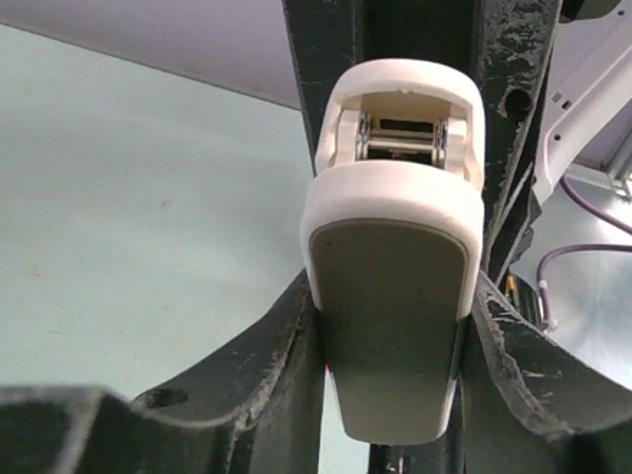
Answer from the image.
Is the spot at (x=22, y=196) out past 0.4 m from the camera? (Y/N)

Y

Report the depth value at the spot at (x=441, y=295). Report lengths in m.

Around 0.101 m

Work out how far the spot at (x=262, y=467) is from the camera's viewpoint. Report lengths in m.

Around 0.067 m

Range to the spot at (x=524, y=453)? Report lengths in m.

Around 0.061 m

